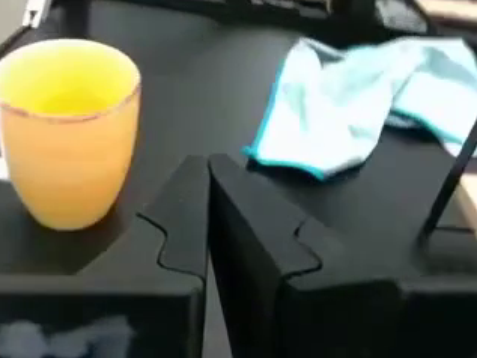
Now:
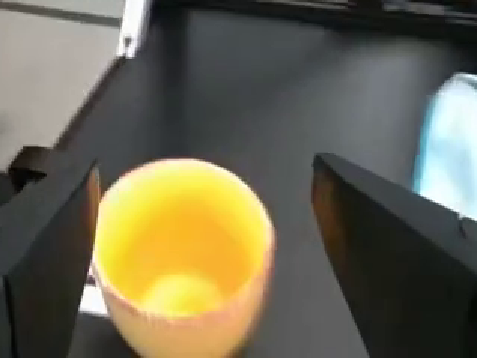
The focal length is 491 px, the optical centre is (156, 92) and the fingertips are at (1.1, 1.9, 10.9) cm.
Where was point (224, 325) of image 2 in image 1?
[99, 130]
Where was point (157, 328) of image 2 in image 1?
[43, 126]
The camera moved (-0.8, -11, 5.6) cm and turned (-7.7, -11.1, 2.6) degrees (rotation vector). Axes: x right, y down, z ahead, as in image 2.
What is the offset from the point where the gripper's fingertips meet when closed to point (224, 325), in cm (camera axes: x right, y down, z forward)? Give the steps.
In image 1: (99, 130)
Lens distortion: small
Corrected for the turn = (99, 130) rotated by (7.7, 11.1, -2.6) degrees = (195, 64)
Parallax in y = 64 - 325 = -261 px
Pixels from centre = 64 - 92 = -28 px
Depth = (focal length × move down - pixels from centre × move ahead) / parallax = (491 × (-11) - (-28) × 5.6) / (-261) = (-5401 - (-156.8)) / (-261) = -5244.2 / (-261) = 20.1 cm
Right of the camera = (x - centre x) × depth / focal length = (224 - 156) × 20.1 / 491 = 2.8 cm
Down from the camera = (y - centre y) × depth / focal length = (325 - 92) × 20.1 / 491 = 9.5 cm
Offset = (right, down, depth) - fingertips = (2.8, 9.5, 20.1) - (1.1, 1.9, 10.9) = (1.7, 7.6, 9.2) cm
Between the fingers? no
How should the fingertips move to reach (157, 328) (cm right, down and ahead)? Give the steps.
In image 1: (43, 126)
Lens distortion: small
Corrected for the turn = (43, 126) rotated by (7.7, 11.1, -2.6) degrees = (140, 63)
Parallax in y = 63 - 328 = -265 px
Pixels from centre = 63 - 92 = -29 px
Depth = (focal length × move down - pixels from centre × move ahead) / parallax = (491 × (-11) - (-29) × 5.6) / (-265) = (-5401 - (-162.4)) / (-265) = -5238.6 / (-265) = 19.8 cm
Right of the camera = (x - centre x) × depth / focal length = (157 - 156) × 19.8 / 491 = 0.0 cm
Down from the camera = (y - centre y) × depth / focal length = (328 - 92) × 19.8 / 491 = 9.5 cm
Offset = (right, down, depth) - fingertips = (0.0, 9.5, 19.8) - (1.1, 1.9, 10.9) = (-1.1, 7.6, 8.9) cm
Between the fingers? no
